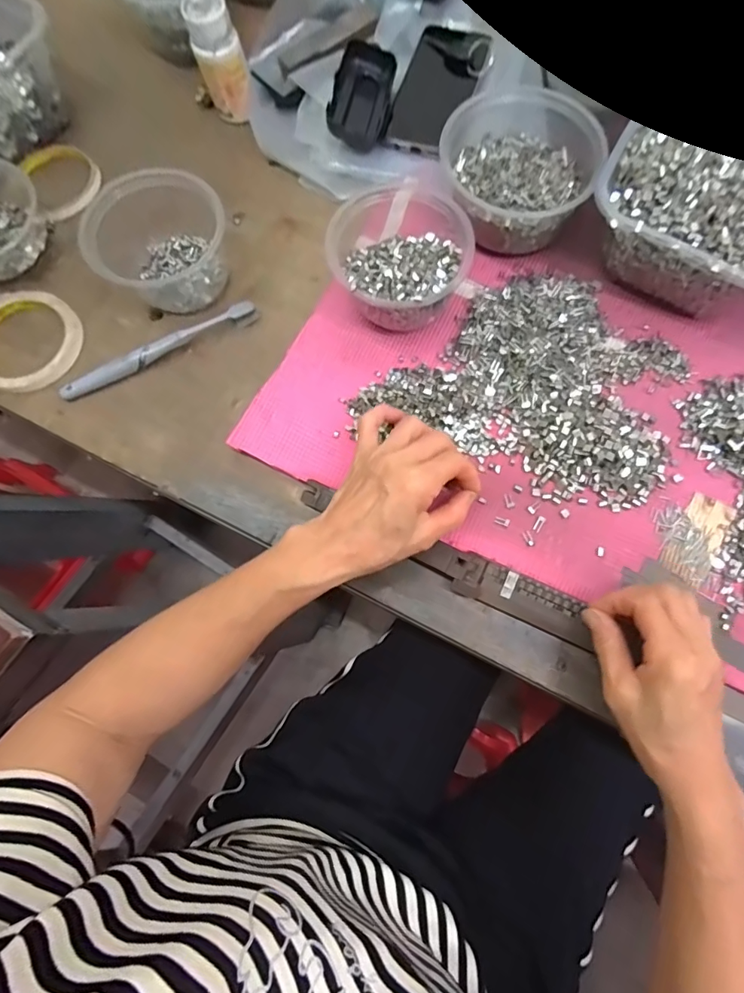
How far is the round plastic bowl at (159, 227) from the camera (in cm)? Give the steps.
Edge pixels: (77, 241), (223, 241)
Physical size parallel to the image plane: about 12.9 cm
Apparent size = 223 - 77 = 146 px
Focal length: about 470 px
Distance from the camera = focal length * physical size / apparent size = 470 * 12.9 / 146 = 41.5 cm
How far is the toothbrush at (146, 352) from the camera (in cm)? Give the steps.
Edge pixels: (60, 397), (254, 307)
Physical size parallel to the image plane: about 19.0 cm
Apparent size = sqrt((254 - 60)^2 + (397 - 307)^2) = 214 px
Distance from the camera = focal length * physical size / apparent size = 470 * 19.0 / 214 = 41.7 cm
